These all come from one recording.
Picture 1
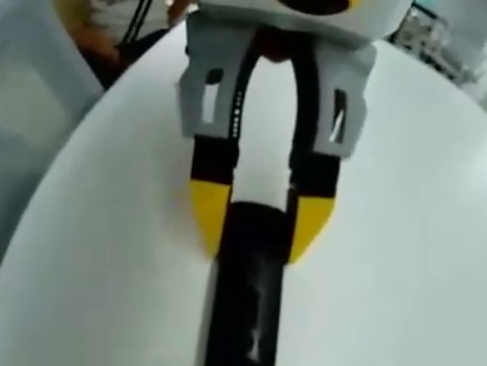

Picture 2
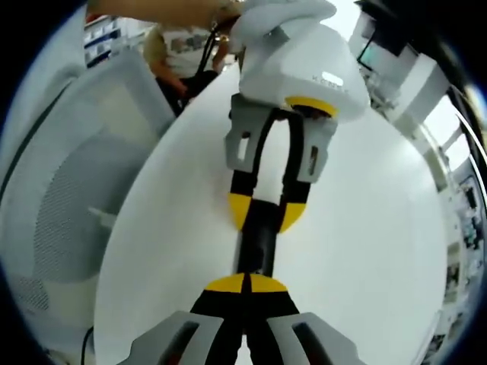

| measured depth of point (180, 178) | 19.7 cm. |
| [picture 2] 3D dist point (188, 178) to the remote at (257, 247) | 11.9 cm. |
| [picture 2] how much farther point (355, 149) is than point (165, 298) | 15.5 cm. |
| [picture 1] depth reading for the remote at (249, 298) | 13.1 cm. |
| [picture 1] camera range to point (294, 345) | 13.1 cm. |
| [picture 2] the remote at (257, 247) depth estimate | 16.2 cm. |
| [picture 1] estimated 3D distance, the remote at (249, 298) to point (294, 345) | 4.2 cm. |
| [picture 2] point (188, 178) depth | 19.8 cm. |
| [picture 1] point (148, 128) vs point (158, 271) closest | Point (158, 271). |
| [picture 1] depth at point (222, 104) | 12.5 cm. |
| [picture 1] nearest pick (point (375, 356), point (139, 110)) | Point (375, 356). |
